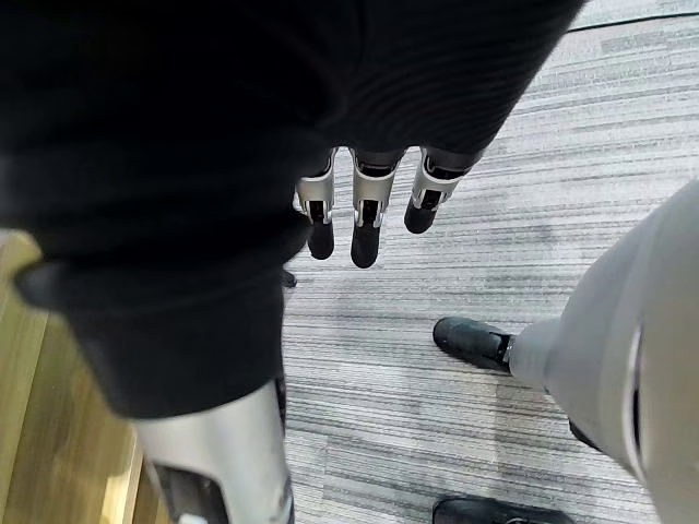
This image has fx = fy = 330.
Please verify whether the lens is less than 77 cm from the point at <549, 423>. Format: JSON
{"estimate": true}

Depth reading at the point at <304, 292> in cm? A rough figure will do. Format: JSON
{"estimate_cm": 68}

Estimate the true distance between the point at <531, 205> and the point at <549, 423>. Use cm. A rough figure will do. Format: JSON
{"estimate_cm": 35}

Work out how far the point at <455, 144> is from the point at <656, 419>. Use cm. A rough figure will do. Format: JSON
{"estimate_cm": 15}

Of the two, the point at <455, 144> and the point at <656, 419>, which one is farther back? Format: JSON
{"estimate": "point at <656, 419>"}

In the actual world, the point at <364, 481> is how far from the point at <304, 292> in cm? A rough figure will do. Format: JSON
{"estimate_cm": 36}

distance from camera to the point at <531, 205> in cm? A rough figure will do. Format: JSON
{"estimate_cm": 56}

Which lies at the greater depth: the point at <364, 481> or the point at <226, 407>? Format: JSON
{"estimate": "point at <364, 481>"}

